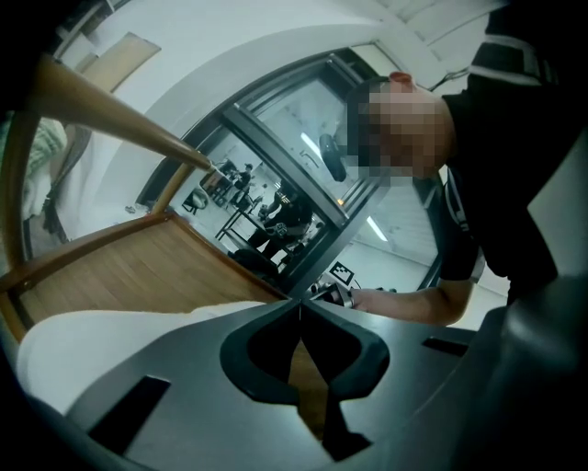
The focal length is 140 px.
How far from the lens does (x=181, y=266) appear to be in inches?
7.10

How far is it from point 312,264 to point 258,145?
64.6 cm

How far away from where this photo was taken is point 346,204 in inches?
30.67

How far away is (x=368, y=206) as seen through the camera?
731 mm

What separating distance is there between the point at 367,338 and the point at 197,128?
824 millimetres

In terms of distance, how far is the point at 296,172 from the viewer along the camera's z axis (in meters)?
0.628

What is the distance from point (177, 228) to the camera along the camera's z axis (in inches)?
8.57

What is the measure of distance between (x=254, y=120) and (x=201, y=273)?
68.5 cm

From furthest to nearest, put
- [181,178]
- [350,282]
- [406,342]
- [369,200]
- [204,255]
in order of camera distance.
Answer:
[369,200] → [350,282] → [204,255] → [181,178] → [406,342]

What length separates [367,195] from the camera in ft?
2.451

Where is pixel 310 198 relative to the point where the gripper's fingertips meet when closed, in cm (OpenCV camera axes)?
(6.4, -23.4, 56.7)

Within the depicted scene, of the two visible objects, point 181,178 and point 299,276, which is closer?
point 181,178

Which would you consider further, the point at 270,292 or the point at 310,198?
the point at 310,198

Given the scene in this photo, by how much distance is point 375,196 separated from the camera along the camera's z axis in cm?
73.3

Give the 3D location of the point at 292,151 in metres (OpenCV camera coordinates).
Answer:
(-0.019, -0.397, 0.604)

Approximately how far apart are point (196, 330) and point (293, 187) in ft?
2.394

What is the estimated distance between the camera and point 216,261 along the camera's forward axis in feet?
0.816

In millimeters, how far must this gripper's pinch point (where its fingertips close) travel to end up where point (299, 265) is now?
701

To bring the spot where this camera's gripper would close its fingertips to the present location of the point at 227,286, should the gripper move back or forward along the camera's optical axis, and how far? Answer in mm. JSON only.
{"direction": "forward", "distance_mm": 120}

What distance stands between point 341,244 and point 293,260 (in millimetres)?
331

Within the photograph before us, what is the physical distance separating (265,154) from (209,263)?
0.568 metres

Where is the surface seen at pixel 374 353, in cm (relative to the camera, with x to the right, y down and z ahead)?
(3.1, 4.8, 4.1)

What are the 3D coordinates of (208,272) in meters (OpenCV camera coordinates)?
(-0.157, 0.068, 0.217)

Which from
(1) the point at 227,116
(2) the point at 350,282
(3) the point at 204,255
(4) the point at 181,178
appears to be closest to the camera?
(4) the point at 181,178

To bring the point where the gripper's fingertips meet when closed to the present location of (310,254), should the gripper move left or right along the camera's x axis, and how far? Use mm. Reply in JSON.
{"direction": "right", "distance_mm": 75}

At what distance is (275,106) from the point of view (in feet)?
2.319

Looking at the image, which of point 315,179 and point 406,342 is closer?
point 406,342
